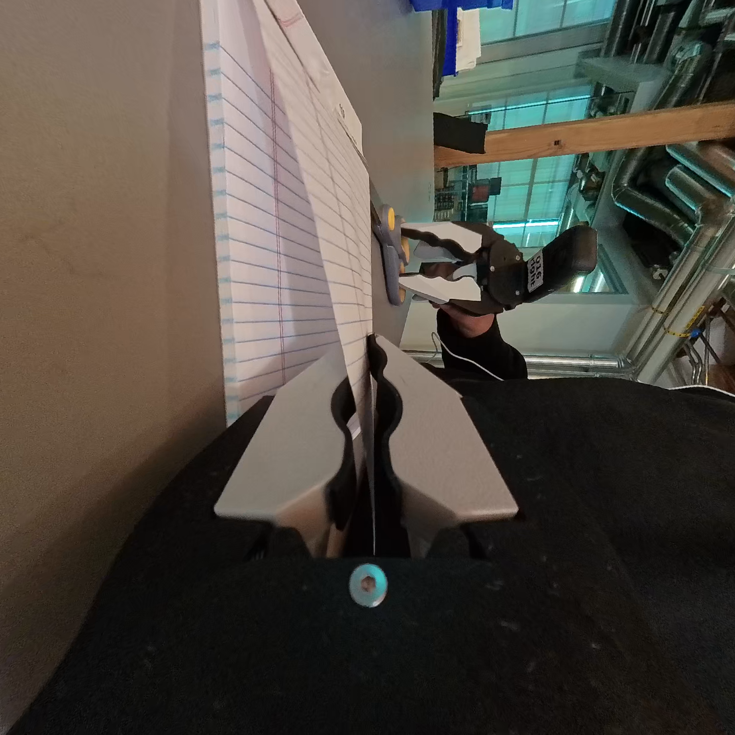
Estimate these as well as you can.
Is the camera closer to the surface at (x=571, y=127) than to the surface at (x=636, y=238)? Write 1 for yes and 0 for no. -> 1
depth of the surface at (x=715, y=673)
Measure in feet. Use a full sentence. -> Looking through the camera, the surface at (x=715, y=673) is about 0.6 feet away.
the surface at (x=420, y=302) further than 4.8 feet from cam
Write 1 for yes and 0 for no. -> 1
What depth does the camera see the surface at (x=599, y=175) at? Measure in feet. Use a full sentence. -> The camera is separated from the surface at (x=599, y=175) by 14.9 feet.
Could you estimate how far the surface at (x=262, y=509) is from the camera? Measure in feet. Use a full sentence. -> The distance from the camera to the surface at (x=262, y=509) is 0.2 feet.
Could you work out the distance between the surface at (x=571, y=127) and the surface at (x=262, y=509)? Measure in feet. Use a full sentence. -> The distance of the surface at (x=571, y=127) from the surface at (x=262, y=509) is about 10.3 feet.
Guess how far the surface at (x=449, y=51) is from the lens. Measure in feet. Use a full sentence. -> The distance between the lens and the surface at (x=449, y=51) is 6.1 feet.
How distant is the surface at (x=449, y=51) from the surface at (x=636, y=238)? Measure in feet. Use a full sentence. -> The direct distance between the surface at (x=636, y=238) and the surface at (x=449, y=51) works out to 9.8 feet.
